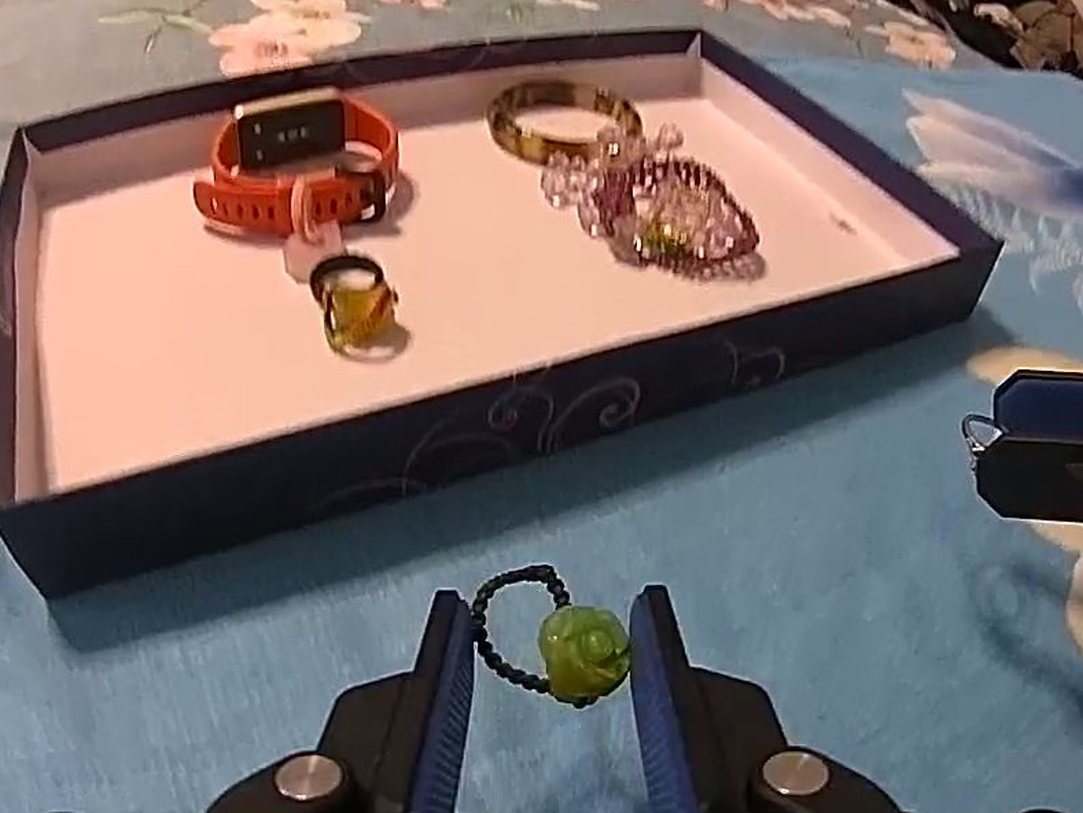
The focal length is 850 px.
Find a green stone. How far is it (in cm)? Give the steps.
Location: (586, 646)
Edge pixels: (572, 605), (598, 698)
Size in the image = √((598 - 572)² + (698 - 605)²) = 97 px
Physical size ≈ 1.5 cm
Distance from the camera = focal length × physical size / size in the image = 850 × 1.5 / 97 = 13.1 cm
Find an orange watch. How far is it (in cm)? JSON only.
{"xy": [273, 132], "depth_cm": 28.1}
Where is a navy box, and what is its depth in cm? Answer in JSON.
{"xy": [166, 404], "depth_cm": 20.5}
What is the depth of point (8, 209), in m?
0.222
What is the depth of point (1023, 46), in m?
1.360
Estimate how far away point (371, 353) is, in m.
0.227
